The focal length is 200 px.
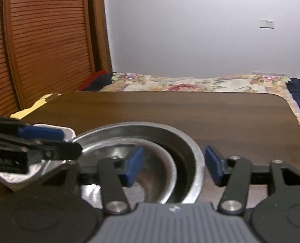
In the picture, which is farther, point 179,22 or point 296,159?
point 179,22

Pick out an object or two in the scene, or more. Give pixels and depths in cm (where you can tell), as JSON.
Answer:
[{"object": "large bowl", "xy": [147, 127]}, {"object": "white plate", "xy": [68, 133], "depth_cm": 31.2}, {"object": "small bowl", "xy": [158, 175]}]

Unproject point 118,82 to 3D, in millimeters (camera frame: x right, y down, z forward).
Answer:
(-256, -307, 1520)

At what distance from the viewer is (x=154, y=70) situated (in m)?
2.415

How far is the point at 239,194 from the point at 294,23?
234.2cm

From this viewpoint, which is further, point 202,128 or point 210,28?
point 210,28

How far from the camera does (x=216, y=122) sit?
0.336 m

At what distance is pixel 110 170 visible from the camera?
91mm

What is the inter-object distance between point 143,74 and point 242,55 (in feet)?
4.135

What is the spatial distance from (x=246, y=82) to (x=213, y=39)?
959 millimetres

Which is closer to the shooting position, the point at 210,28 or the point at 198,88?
the point at 198,88

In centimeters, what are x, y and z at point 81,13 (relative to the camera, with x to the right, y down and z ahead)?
(-54.4, -79.1, 124.5)

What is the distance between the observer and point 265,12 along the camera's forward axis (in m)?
1.573

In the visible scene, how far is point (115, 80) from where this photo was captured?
1581 mm

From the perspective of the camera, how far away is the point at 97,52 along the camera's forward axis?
147.6 cm

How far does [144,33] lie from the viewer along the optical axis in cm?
222.7

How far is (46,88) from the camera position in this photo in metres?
1.091

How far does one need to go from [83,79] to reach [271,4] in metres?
2.021
